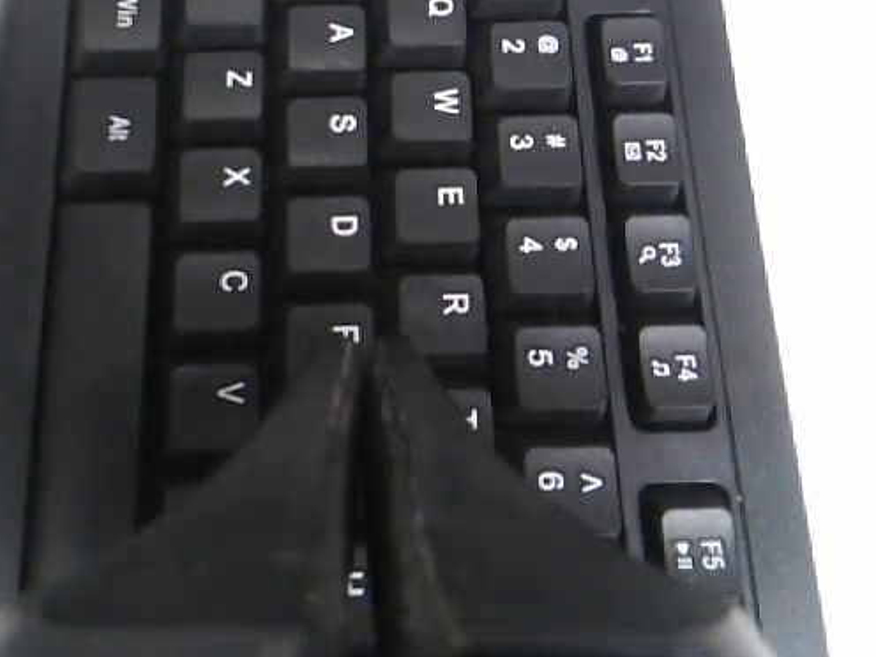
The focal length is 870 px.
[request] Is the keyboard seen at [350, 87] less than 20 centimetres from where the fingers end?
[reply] yes
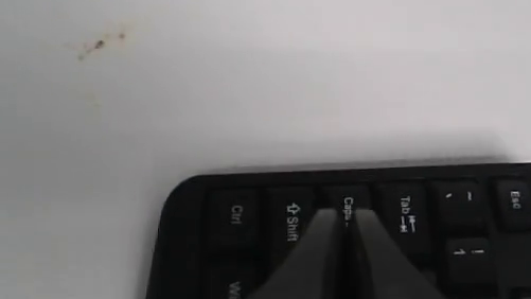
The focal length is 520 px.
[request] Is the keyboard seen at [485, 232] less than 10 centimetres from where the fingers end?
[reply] yes
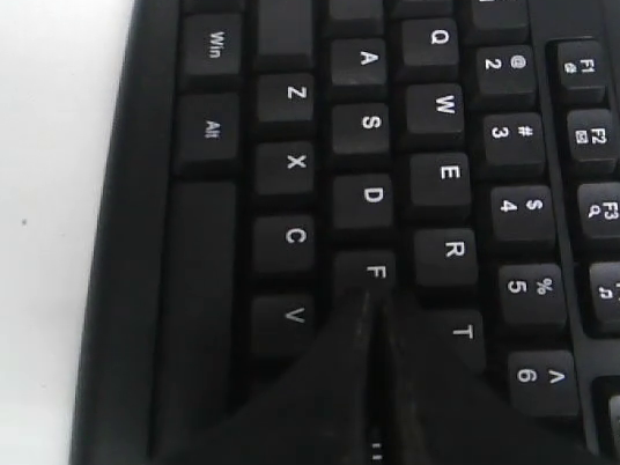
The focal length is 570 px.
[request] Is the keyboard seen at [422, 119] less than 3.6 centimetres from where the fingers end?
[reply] no
